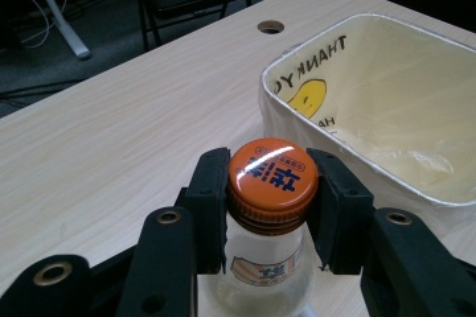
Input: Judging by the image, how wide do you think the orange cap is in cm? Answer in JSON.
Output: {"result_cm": 3}
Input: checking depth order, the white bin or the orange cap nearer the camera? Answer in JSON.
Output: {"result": "orange cap"}
